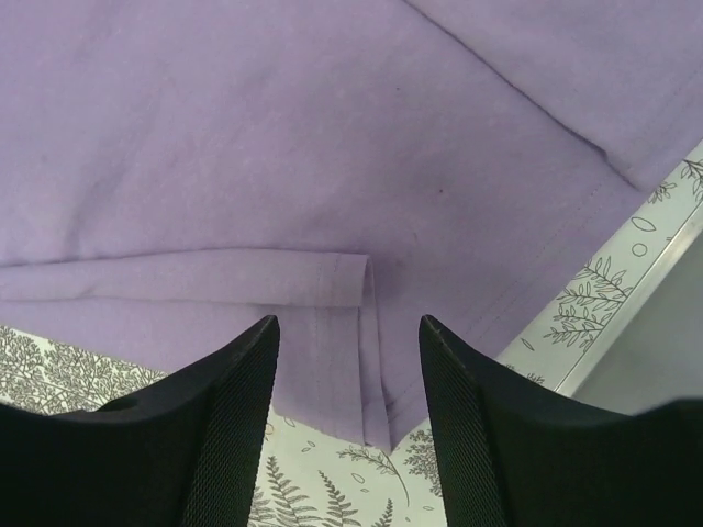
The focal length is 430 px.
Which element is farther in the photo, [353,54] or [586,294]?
[586,294]

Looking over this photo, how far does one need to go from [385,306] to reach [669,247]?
127 mm

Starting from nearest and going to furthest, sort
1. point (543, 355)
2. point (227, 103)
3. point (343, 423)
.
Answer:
point (227, 103) → point (543, 355) → point (343, 423)

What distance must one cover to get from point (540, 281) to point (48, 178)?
0.24 metres

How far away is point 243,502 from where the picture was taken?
9.9cm

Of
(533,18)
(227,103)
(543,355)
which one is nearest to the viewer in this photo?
(533,18)

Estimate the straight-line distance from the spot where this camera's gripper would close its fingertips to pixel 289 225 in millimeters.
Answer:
69

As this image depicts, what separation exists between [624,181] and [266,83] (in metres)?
0.16

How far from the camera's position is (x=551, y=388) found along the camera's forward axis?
8.34 inches

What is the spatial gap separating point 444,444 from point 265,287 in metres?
0.13

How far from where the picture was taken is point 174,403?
7.3 cm

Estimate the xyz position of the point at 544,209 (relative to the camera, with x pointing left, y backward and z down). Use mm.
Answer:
(-83, -185, -26)

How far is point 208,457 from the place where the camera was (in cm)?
7.5

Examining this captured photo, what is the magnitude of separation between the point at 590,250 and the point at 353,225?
105 millimetres

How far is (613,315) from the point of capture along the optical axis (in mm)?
198

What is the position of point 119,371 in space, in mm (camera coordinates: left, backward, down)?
(129, -238, 57)

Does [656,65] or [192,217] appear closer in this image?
[656,65]

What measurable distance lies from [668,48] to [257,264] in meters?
0.19

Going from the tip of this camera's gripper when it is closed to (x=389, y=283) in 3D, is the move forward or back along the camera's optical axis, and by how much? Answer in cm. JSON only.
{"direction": "forward", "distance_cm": 5.3}

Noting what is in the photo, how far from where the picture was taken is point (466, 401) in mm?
84

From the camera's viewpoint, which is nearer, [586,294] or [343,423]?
[586,294]

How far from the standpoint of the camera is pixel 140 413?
0.216ft

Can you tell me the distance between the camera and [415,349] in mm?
212

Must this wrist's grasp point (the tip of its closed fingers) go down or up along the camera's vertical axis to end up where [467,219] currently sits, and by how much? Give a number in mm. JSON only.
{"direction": "up", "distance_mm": 41}

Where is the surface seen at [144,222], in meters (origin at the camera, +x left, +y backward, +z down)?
(0.100, -0.207, -0.022)

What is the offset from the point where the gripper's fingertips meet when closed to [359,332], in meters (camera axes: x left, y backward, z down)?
(-0.005, -0.063, 0.012)

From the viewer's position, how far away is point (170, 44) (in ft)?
0.59
